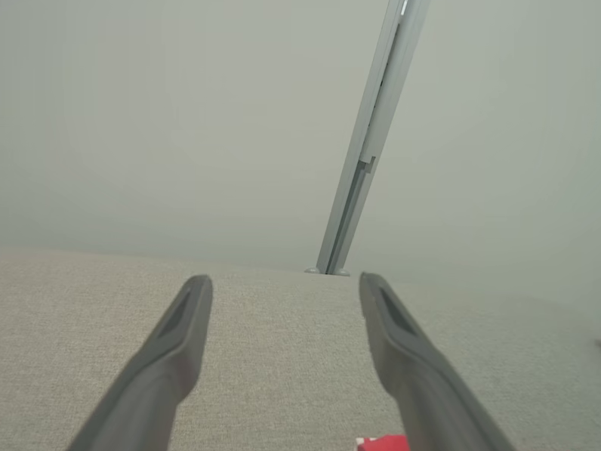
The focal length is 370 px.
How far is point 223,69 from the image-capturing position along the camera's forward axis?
632 millimetres

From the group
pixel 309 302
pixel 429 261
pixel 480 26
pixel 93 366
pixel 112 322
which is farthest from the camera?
pixel 429 261

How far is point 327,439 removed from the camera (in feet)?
0.78

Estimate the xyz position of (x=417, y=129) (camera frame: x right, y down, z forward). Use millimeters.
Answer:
(232, -190, 766)

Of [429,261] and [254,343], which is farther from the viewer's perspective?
[429,261]

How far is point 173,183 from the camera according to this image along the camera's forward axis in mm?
675

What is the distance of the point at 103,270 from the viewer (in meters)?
0.39

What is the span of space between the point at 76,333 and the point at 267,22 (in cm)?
55.1

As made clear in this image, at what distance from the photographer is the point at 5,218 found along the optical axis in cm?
61.7

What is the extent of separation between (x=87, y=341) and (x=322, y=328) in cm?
20.9

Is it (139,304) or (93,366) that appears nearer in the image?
(93,366)

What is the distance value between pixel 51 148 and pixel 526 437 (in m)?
0.73

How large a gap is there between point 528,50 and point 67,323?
35.29 inches

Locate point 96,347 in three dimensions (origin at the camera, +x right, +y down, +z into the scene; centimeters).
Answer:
(-15.8, 9.4, 27.3)

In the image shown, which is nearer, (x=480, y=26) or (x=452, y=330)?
(x=452, y=330)

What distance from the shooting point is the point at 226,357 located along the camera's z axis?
0.29 meters

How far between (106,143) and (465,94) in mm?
677

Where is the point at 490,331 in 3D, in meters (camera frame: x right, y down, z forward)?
(0.232, 0.129, 0.446)

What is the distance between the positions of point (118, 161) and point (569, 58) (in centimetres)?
90.6

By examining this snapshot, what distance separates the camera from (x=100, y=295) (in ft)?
1.12

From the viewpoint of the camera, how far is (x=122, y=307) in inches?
13.05

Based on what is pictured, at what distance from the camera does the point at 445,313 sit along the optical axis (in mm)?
467

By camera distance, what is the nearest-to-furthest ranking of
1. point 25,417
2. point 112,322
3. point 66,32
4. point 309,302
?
point 25,417, point 112,322, point 309,302, point 66,32
